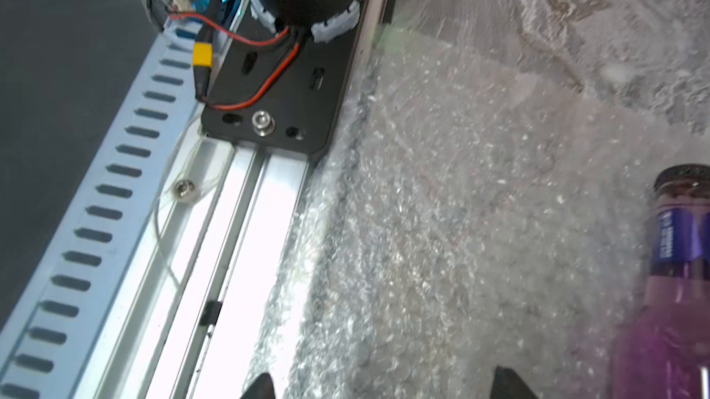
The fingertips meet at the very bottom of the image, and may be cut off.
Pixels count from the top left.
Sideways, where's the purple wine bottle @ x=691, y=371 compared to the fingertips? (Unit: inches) 5 in right, approximately.
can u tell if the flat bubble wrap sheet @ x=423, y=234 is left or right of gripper It's right for the flat bubble wrap sheet @ x=423, y=234.
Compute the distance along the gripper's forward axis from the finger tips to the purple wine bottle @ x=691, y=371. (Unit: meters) It's 0.03 m.
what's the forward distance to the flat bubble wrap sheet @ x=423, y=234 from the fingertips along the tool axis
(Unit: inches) I'd say 4 in.
